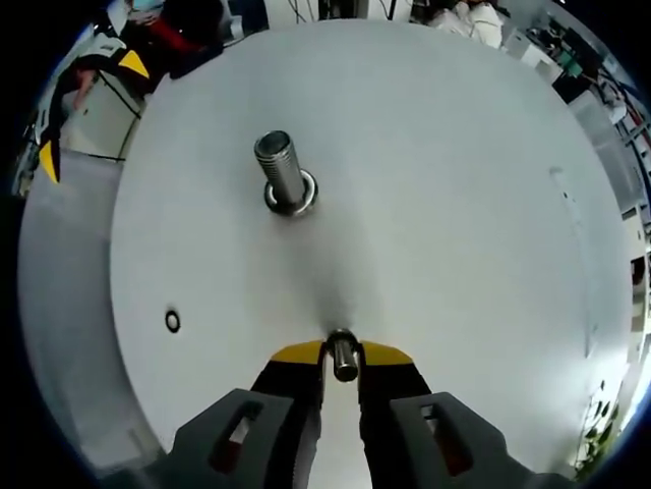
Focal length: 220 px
The camera sees the spot at pixel (219,368) at a depth of 127 millimeters.
The actual distance between the large bolt at (283,171) and the spot at pixel (352,138) is close to 96 millimeters.
Weighing the large bolt at (283,171) against the spot at pixel (489,263) for camera distance, the nearer is the large bolt at (283,171).
The camera is separated from the spot at pixel (237,364) by 129 millimeters.
